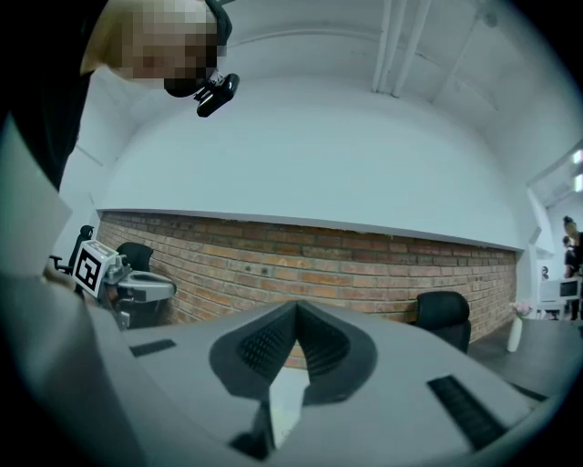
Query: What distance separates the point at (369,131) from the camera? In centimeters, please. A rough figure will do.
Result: 67 cm
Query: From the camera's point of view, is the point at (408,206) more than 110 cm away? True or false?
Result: false
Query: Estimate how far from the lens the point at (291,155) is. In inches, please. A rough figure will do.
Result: 25 in
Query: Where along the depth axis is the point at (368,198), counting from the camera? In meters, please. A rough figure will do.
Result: 0.54 m
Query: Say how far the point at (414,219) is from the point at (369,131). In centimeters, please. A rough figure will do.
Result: 59 cm
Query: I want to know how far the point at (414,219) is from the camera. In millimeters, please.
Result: 501 mm
